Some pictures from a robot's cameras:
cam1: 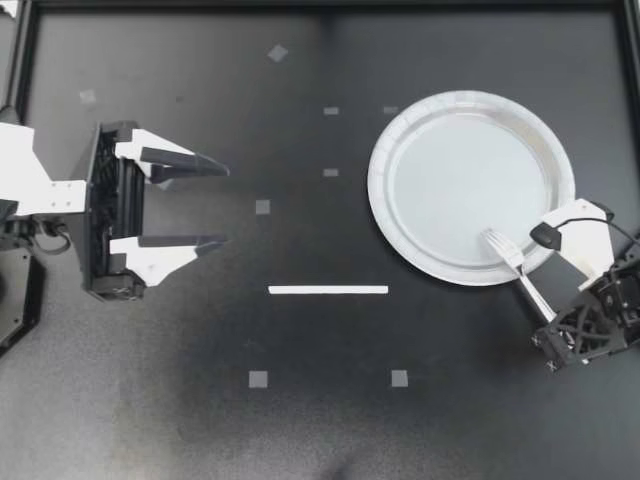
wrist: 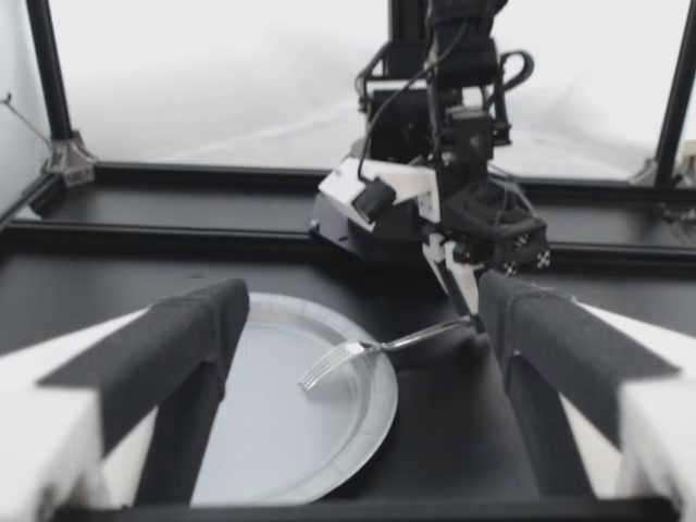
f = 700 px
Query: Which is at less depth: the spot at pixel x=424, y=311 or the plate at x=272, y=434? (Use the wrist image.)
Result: The plate at x=272, y=434
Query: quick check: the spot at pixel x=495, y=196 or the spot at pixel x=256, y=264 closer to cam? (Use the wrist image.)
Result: The spot at pixel x=495, y=196
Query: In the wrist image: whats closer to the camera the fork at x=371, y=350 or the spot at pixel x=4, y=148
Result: The fork at x=371, y=350
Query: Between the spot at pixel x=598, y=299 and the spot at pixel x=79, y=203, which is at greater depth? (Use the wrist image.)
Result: The spot at pixel x=79, y=203
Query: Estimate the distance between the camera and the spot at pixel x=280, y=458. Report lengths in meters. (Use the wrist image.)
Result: Around 0.472 m
